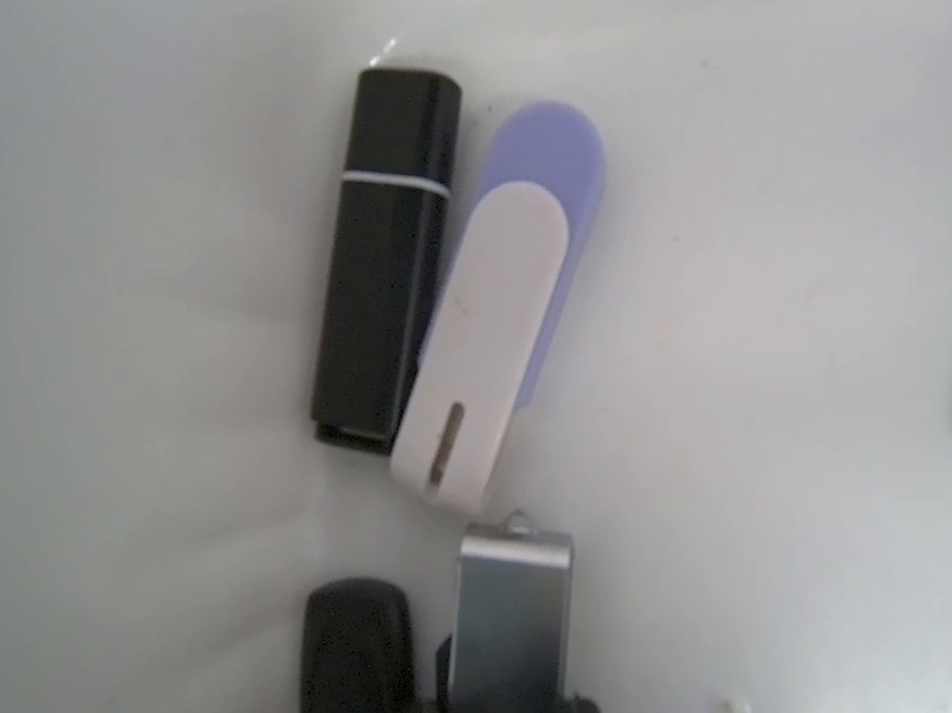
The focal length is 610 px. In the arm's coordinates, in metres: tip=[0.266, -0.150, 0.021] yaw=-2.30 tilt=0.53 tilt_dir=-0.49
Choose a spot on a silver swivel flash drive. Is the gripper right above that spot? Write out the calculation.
Silver swivel flash drive: at (513, 606)
Going straight down, the gripper lands at: (508, 700)
Offset right in the image ~ 0.002 m
Offset up in the image ~ 0.016 m
Image right, in the arm's axes = (cos(yaw), sin(yaw)) = (cos(-2.30), sin(-2.30)) = (-0.666, -0.746)
Image up, in the arm's axes = (-sin(yaw), cos(yaw)) = (0.746, -0.666)
Move = offset right * image right + offset up * image up = 0.002 * (-0.666, -0.746) + 0.016 * (0.746, -0.666) = (0.011, -0.012) m
Target = tip + move = (0.266, -0.150) + (0.011, -0.012) = (0.277, -0.162) m
Distance to move = sqrt(0.011**2 + (-0.012)**2) = 0.016 m
Lined up (within 0.02 m)? 0.016 < 0.02, so yes
